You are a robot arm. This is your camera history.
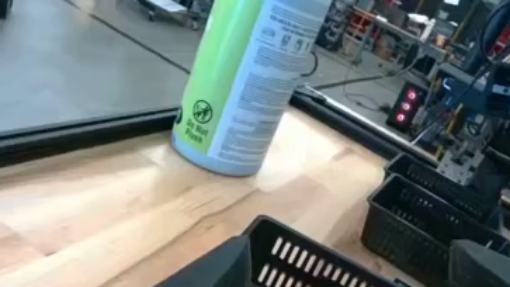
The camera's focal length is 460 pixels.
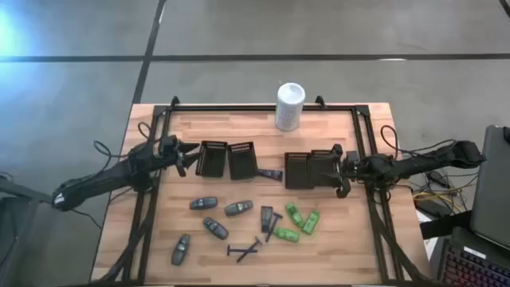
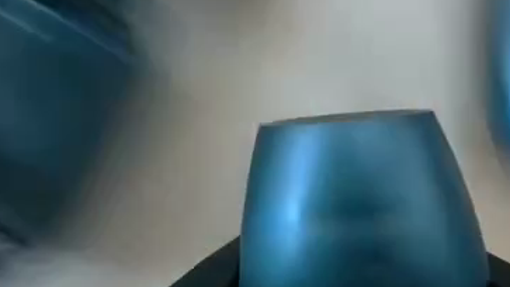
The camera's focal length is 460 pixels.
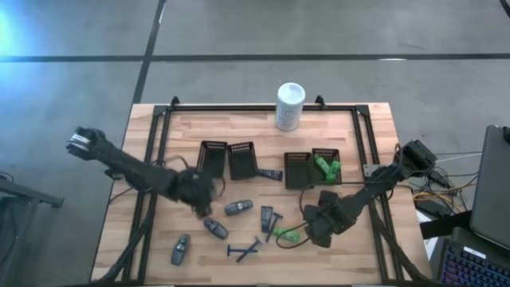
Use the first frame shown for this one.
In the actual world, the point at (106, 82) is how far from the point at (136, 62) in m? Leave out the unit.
0.41
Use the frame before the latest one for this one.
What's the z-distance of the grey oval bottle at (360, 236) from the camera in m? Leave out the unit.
0.07
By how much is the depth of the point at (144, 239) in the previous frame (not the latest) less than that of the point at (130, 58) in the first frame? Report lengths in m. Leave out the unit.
2.79
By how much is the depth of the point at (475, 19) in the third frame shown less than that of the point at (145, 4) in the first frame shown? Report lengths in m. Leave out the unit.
3.80
